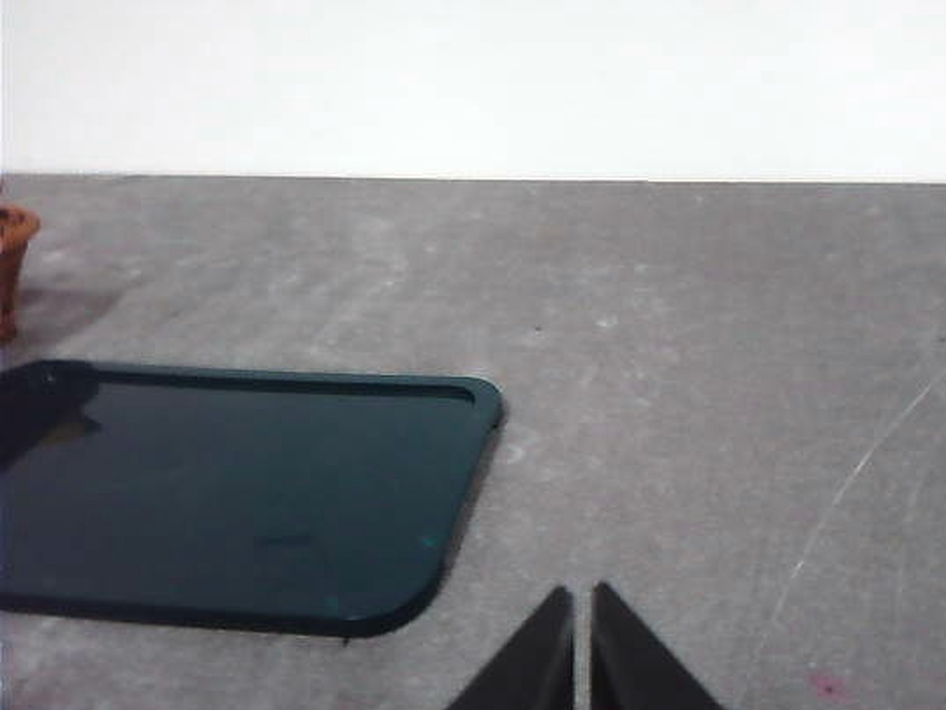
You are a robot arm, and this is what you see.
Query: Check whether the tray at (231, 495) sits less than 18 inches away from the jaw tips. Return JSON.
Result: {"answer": true}
